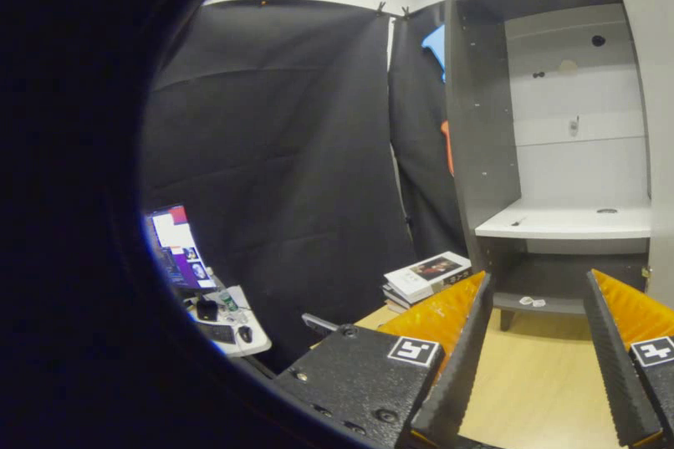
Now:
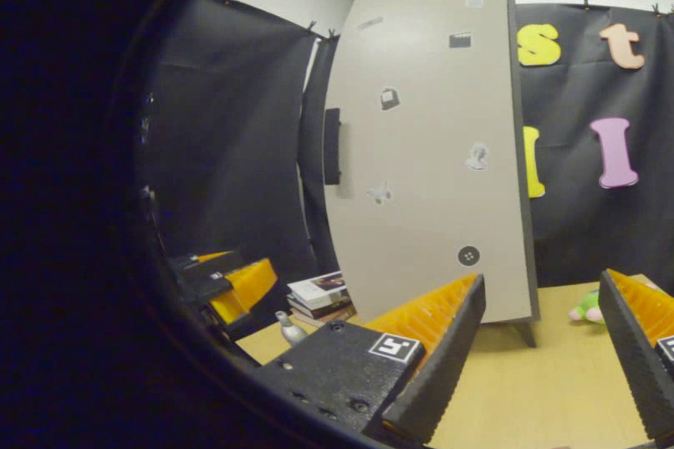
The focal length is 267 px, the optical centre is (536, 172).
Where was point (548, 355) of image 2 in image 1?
hidden
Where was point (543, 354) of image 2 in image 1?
hidden
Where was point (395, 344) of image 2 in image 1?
on the gripper
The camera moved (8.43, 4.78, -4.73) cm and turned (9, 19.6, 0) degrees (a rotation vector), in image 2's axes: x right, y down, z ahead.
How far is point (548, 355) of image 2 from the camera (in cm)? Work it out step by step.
Match in image 1: hidden, so can't triangulate
Depth by eye ≈ 56.3 cm
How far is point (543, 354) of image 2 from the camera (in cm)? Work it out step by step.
Match in image 1: hidden, so can't triangulate
Depth by eye ≈ 56.9 cm
